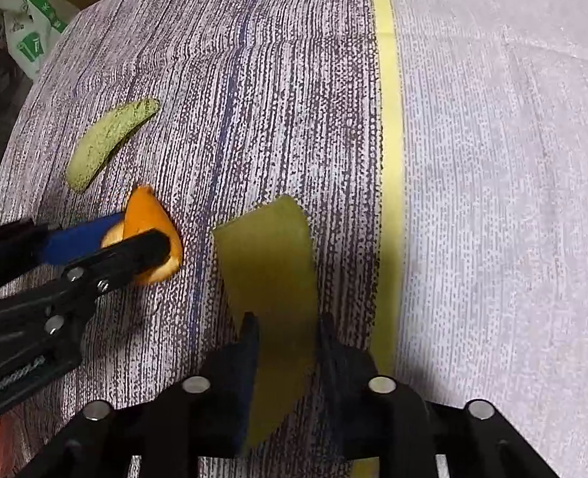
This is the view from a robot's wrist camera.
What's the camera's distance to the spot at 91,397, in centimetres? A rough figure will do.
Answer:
The estimated depth of the spot at 91,397 from the camera is 16 cm.
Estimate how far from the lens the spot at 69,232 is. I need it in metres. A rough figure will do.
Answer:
In this image, the depth of the spot at 69,232 is roughly 0.14 m.
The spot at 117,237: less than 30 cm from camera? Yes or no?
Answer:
yes
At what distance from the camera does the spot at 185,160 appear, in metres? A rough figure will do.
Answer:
The spot at 185,160 is at a depth of 0.17 m.
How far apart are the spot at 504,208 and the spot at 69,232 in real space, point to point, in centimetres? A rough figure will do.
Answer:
The 3D distance between the spot at 504,208 and the spot at 69,232 comes to 21 cm.
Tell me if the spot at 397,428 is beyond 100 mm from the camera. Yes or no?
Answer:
no
